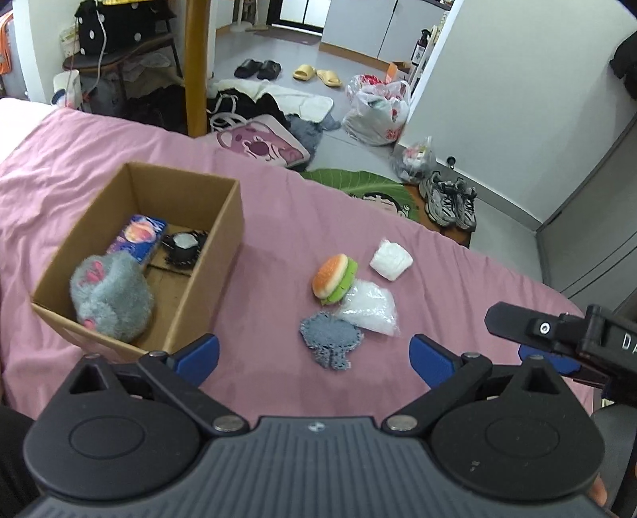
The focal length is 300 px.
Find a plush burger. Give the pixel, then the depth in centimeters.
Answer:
[333, 278], 29.7 centimeters

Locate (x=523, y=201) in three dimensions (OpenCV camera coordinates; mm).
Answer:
(992, -311, 1131)

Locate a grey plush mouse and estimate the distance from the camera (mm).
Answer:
[111, 297], 202 mm

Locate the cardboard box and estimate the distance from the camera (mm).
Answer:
[215,255], 243 mm

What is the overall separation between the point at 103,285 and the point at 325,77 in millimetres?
1716

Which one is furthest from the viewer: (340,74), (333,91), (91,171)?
(340,74)

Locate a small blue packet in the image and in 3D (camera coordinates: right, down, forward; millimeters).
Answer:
[137, 237], at (-194, -31, 281)

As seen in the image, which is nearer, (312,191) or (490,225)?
(312,191)

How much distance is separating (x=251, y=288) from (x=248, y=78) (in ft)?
5.073

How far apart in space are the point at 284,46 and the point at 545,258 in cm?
223.3

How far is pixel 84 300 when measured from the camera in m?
0.190

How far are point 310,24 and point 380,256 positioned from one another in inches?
108.34

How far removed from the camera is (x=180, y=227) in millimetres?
326

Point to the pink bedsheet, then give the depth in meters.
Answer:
(279,223), 0.359 meters

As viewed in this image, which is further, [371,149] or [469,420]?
[371,149]

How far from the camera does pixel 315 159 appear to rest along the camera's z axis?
1103 millimetres

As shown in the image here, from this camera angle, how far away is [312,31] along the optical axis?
2066 mm

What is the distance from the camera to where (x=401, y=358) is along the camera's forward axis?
0.296 metres

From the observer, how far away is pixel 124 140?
0.384 metres

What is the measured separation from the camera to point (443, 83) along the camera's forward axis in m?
0.890

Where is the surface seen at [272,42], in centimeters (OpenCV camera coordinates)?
(-33.9, -176.4, 182.1)

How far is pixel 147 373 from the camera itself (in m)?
0.077
